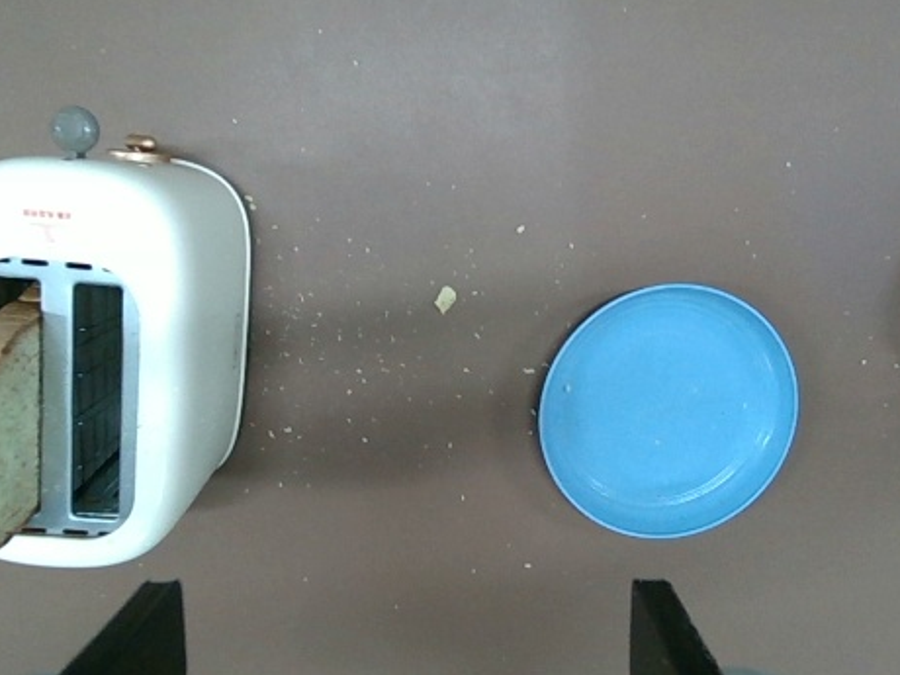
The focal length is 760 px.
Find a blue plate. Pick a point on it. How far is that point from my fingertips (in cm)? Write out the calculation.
Where the fingertips would meet: at (410, 595), depth ~ 16.4 cm
Blue plate: at (670, 409), depth ~ 58.2 cm
Ahead = object depth - fingertip depth = 58.2 - 16.4 = 41.8 cm
Right of the fingertips ~ 17.3 cm
Down from the fingertips ~ 1.5 cm
Distance = sqrt(ahead**2 + right**2 + down**2) = sqrt(41.8**2 + 17.3**2 + 1.5**2) = 45.3 cm
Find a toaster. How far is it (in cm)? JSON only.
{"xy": [89, 351], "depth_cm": 41.2}
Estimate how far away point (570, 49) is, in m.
0.536
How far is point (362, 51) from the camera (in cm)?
52.7
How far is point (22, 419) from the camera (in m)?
0.377
